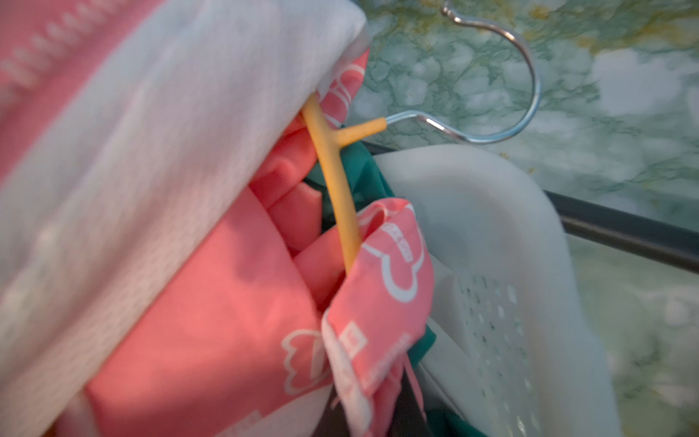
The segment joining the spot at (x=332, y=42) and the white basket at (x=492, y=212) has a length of 0.078m.
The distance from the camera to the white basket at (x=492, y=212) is 0.093m.
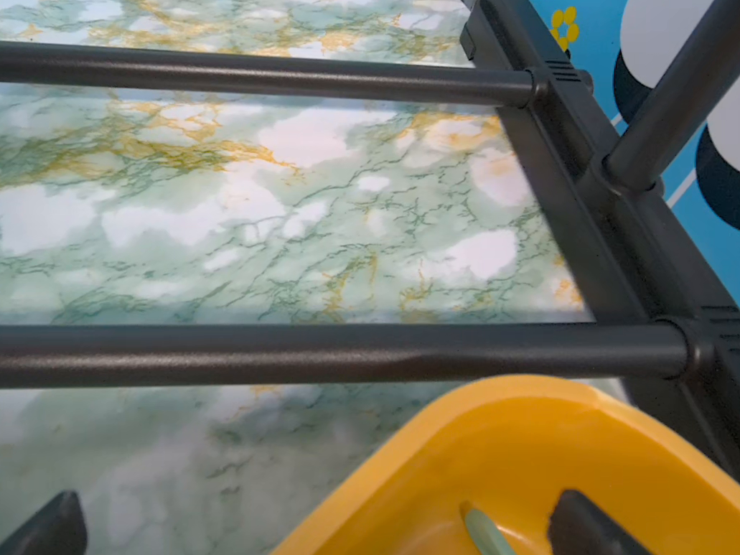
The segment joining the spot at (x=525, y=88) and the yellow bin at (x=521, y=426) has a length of 0.210m.
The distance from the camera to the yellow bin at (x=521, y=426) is 0.141m.
